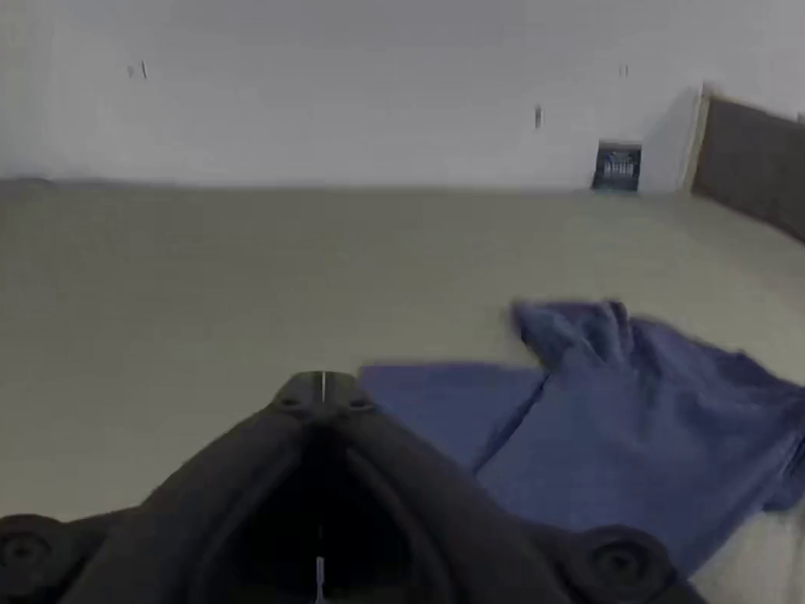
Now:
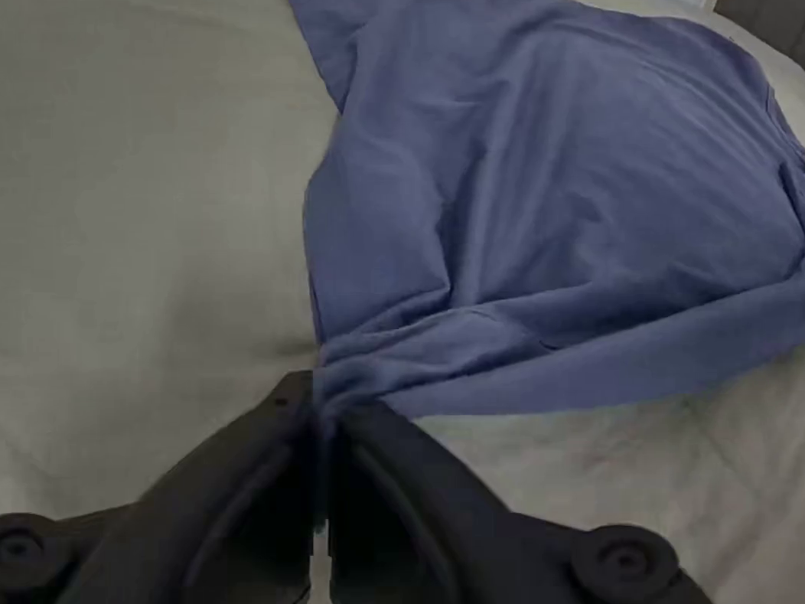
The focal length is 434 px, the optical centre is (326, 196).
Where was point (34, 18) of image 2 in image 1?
[41, 336]
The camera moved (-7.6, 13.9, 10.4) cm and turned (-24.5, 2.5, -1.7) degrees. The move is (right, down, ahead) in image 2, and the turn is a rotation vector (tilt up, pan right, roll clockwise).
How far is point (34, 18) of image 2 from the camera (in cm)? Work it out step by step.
In image 1: (41, 336)
Lens distortion: too large to triangulate
Depth by eye ≈ 33.6 cm
